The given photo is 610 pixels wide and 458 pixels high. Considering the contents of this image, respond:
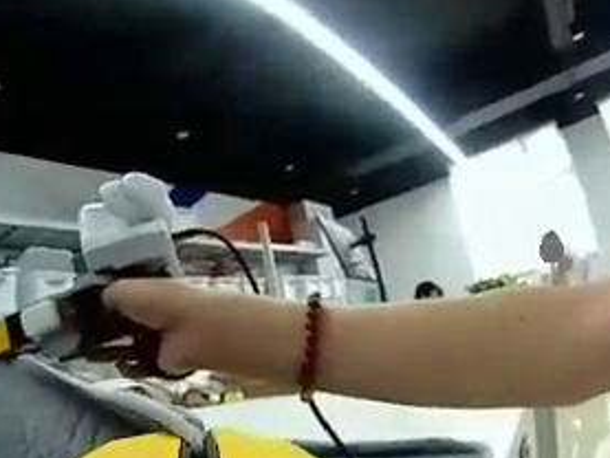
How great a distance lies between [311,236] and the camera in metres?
4.91

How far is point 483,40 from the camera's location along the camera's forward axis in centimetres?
361.9

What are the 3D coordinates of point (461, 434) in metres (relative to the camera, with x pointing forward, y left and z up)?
(0.574, -0.228, -0.274)

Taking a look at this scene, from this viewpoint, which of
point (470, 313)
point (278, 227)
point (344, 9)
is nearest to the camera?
point (470, 313)

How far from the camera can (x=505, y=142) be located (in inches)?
207.50

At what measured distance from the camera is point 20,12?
1.99 metres

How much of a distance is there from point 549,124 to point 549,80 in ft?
2.23

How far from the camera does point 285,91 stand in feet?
11.67

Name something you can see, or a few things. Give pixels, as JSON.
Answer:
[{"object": "grey towel", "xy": [71, 428]}]

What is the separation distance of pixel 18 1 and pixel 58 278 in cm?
157.0

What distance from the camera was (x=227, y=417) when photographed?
3.819ft

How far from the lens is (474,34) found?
3.51 metres

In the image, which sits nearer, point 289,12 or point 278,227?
point 289,12

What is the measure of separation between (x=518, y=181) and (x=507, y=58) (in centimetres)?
165.5

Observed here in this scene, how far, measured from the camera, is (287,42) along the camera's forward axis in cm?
304.4

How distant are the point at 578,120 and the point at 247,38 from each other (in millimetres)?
4182

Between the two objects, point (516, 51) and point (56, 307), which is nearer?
point (56, 307)

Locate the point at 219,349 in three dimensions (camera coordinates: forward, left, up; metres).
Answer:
(0.281, 0.052, -0.075)
